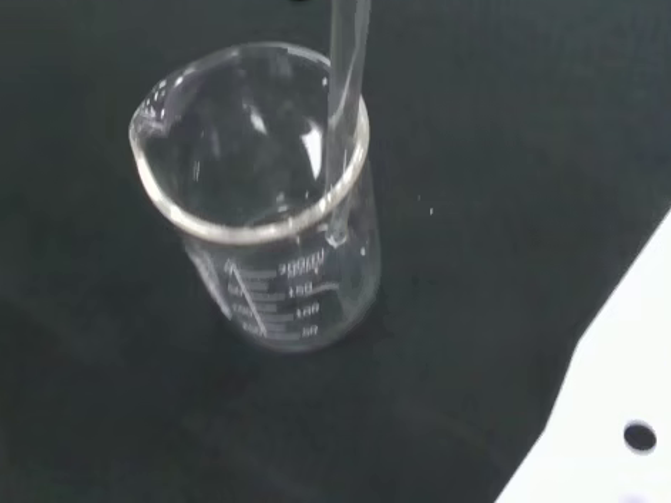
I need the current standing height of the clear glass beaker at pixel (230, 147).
9.8 cm

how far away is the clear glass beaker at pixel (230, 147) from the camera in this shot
29.7 cm

